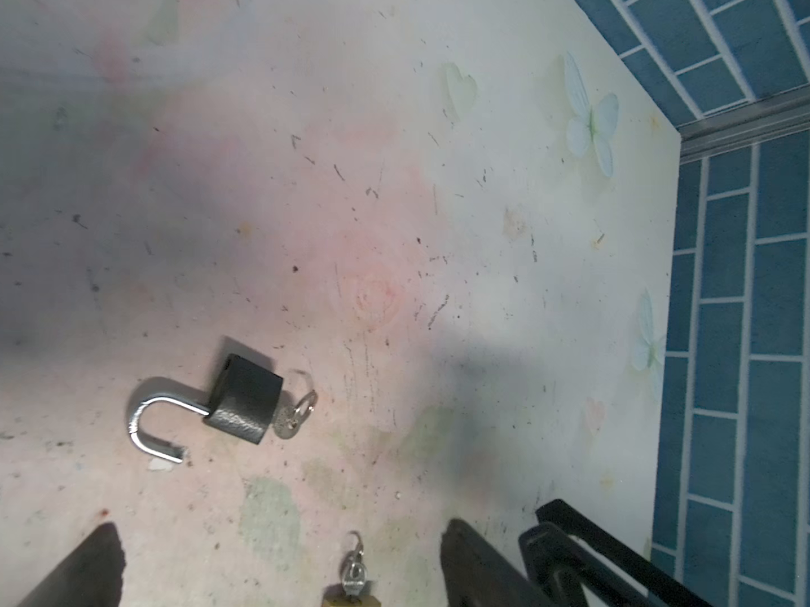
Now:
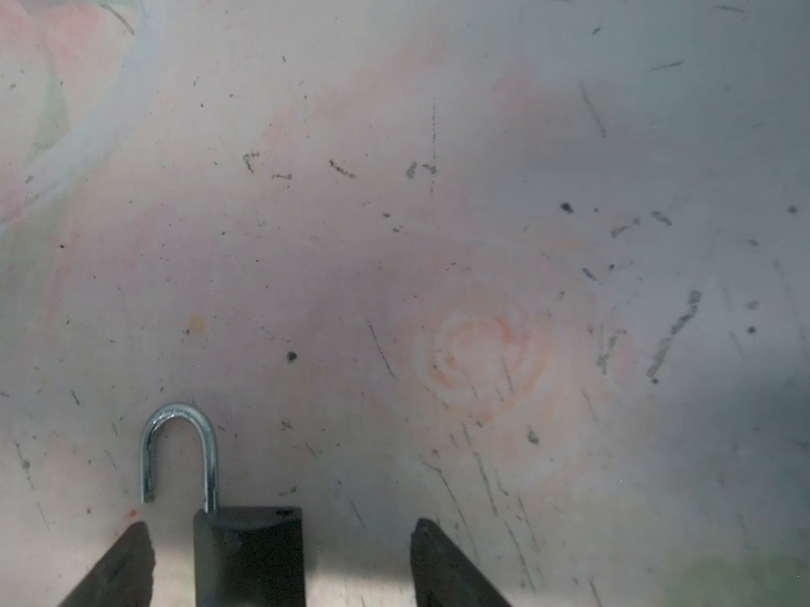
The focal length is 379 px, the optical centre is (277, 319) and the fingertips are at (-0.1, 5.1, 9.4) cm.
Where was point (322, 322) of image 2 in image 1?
[314, 255]
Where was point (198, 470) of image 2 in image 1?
[229, 323]
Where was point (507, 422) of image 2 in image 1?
[380, 333]
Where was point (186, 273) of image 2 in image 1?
[244, 193]
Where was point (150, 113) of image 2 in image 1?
[240, 69]
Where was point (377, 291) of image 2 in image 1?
[341, 248]
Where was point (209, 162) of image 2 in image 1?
[271, 127]
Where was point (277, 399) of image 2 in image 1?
[283, 291]
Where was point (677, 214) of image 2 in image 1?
[449, 260]
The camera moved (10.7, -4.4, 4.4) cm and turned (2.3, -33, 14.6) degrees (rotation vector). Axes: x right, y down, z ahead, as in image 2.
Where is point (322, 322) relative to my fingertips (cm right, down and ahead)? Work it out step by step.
In image 1: (314, 255)
Lens distortion: small
With the camera's turn undone = (314, 255) rotated by (-2.3, 33, -14.6) degrees = (552, 215)
Disparity in x = 552 − 322 = 230 px
Pixels from centre = 552 − 277 = 275 px
Depth = (focal length × move right − pixels from centre × move ahead) / disparity = (379 × 10.7 − 275 × 4.4) / 230 = (4055.3 − 1210) / 230 = 2845.3 / 230 = 12.4 cm
Right of the camera = (x − centre x) × depth / focal length = (322 − 277) × 12.4 / 379 = 1.5 cm
Down from the camera = (y − centre y) × depth / focal length = (322 − 319) × 12.4 / 379 = 0.1 cm
Offset = (right, down, depth) − fingertips = (1.5, 0.1, 12.4) − (-0.1, 5.1, 9.4) = (1.6, -5.0, 3.0) cm
Between the fingers? no
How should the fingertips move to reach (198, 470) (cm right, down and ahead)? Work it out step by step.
In image 1: (229, 323)
Lens distortion: small
With the camera's turn undone = (229, 323) rotated by (-2.3, 33, -14.6) degrees = (463, 322)
Disparity in x = 463 − 198 = 265 px
Pixels from centre = 463 − 277 = 186 px
Depth = (focal length × move right − pixels from centre × move ahead) / disparity = (379 × 10.7 − 186 × 4.4) / 265 = (4055.3 − 818.4) / 265 = 3236.9 / 265 = 12.2 cm
Right of the camera ≈ -2.5 cm
Down from the camera ≈ 4.5 cm
Offset = (right, down, depth) − fingertips = (-2.5, 4.5, 12.2) − (-0.1, 5.1, 9.4) = (-2.4, -0.6, 2.8) cm
Between the fingers? no
